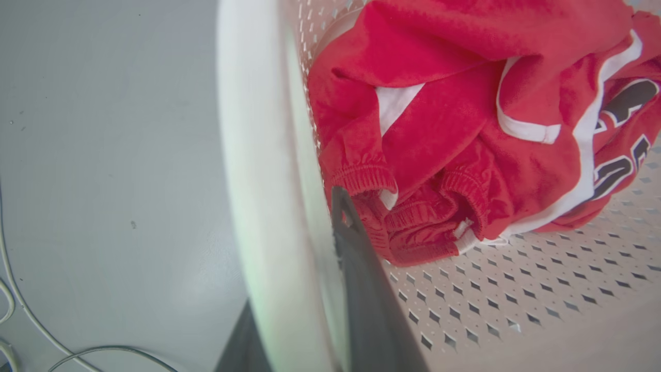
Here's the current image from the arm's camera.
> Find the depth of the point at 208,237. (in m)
0.418 metres
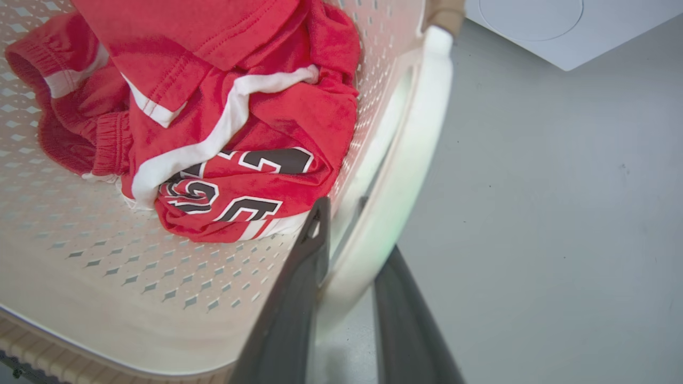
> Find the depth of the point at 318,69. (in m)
0.195 metres
